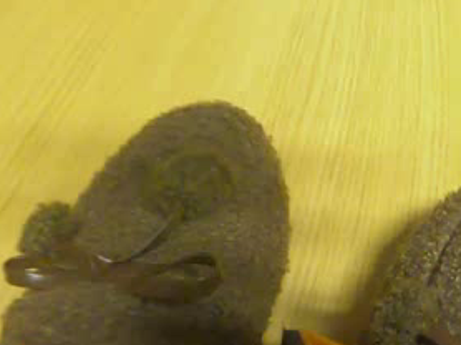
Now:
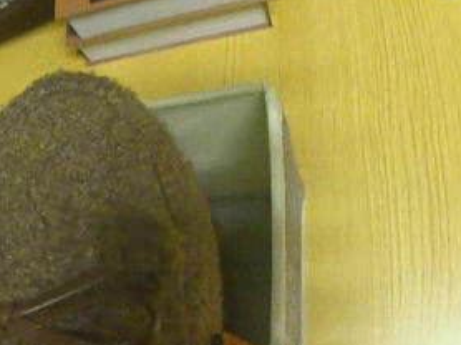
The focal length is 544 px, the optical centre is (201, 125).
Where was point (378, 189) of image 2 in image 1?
[7, 79]
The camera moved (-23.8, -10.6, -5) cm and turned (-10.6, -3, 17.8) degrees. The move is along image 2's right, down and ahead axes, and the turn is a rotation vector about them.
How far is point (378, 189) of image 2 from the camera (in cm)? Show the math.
In image 1: (7, 79)
Lens distortion: too large to triangulate
Depth ≈ 36.3 cm
